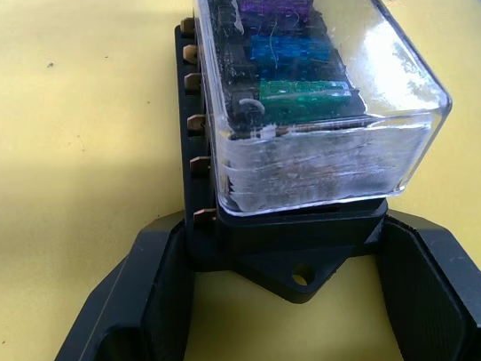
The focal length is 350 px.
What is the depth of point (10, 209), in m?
0.103
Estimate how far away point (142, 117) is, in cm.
12.3
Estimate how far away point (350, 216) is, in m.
0.076
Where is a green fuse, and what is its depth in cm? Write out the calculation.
Position in the image: (290, 102)
Edge pixels: (262, 103), (349, 103)
Span in the image = 349 - 262 = 87 px
Physical span ≈ 1.7 cm
Distance = focal length * physical span / span in the image = 350 * 1.7 / 87 = 6.8 cm
